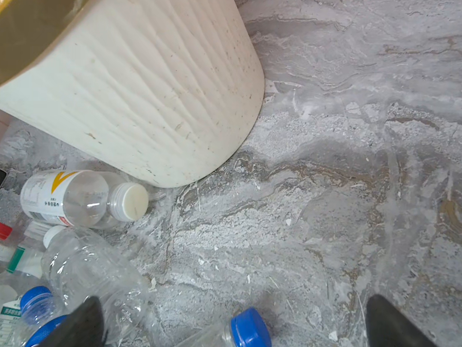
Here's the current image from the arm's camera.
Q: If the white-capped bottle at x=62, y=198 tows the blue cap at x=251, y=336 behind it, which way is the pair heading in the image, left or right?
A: Left.
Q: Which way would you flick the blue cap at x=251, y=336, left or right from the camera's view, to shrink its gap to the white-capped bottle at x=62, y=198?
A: Left.
